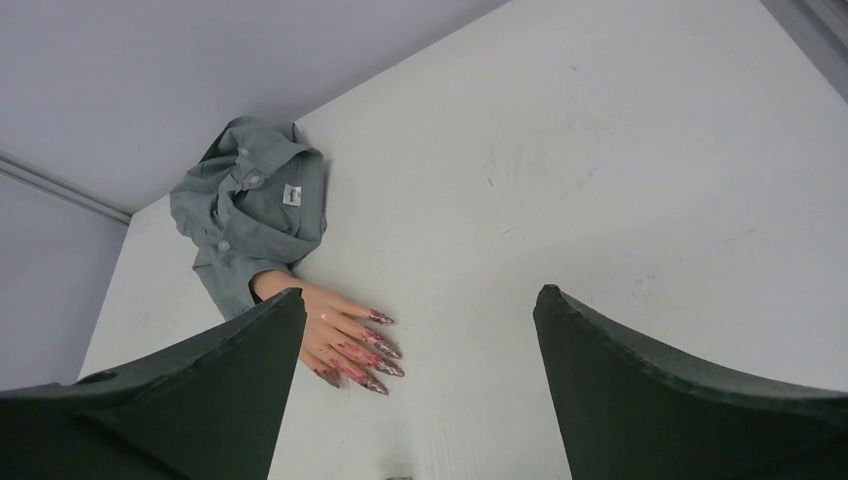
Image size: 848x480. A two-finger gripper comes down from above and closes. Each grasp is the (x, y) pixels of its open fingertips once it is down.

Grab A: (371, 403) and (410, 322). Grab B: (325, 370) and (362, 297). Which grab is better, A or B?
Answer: B

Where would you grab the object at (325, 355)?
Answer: [[331, 374], [372, 300]]

